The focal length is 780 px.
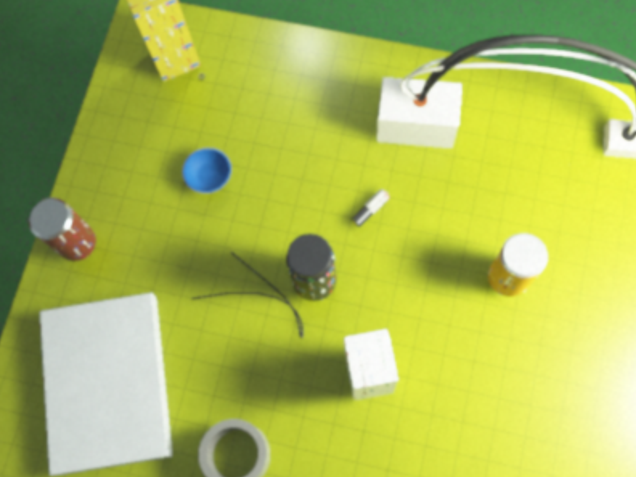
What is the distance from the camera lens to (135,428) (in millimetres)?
1163

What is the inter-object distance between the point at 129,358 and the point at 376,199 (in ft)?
1.517

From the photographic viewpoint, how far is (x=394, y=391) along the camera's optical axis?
1191 mm

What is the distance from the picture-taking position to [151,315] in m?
1.218

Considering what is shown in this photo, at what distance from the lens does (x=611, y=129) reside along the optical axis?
4.197 feet

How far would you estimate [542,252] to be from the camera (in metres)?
1.124

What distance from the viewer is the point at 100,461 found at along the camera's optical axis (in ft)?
3.771

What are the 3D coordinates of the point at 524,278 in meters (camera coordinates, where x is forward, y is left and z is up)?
(1.125, -0.297, -0.058)

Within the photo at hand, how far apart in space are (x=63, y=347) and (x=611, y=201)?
2.953 feet

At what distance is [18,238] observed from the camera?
86.20 inches

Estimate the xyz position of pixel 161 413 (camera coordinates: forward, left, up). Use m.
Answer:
(1.168, 0.235, -0.263)

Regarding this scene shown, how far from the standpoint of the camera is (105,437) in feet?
3.808
